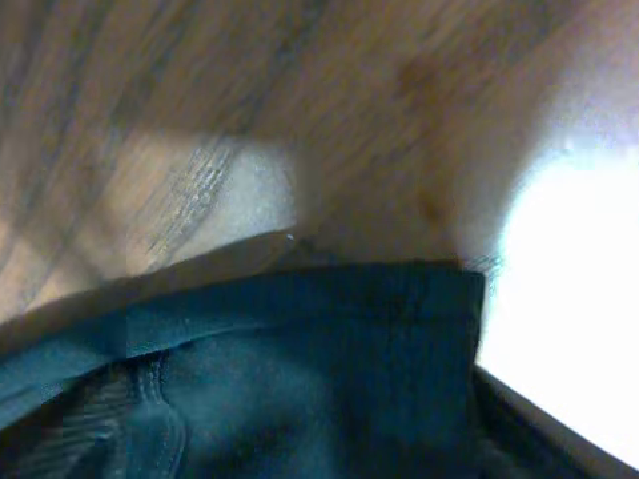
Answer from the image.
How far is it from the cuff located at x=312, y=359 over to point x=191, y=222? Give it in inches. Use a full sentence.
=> The Euclidean distance from the cuff located at x=312, y=359 to point x=191, y=222 measures 1.5 inches.
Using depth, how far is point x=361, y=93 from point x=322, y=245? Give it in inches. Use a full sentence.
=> The distance separating point x=361, y=93 and point x=322, y=245 is roughly 1.1 inches.
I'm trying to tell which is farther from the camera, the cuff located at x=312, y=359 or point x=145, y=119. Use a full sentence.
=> Comparing the cuff located at x=312, y=359 with point x=145, y=119, the object at greater depth is the cuff located at x=312, y=359.
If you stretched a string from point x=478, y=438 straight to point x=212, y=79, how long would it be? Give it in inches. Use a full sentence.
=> The Euclidean distance from point x=478, y=438 to point x=212, y=79 measures 3.2 inches.
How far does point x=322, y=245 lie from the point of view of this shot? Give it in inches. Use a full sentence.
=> Point x=322, y=245 sits 3.1 inches from the camera.
